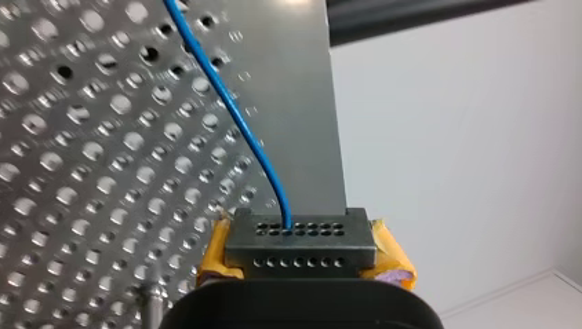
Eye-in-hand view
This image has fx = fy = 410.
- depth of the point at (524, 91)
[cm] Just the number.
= 108.5
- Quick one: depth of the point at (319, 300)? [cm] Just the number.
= 7.7
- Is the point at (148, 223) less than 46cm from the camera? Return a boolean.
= true
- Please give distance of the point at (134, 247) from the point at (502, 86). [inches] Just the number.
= 41.6
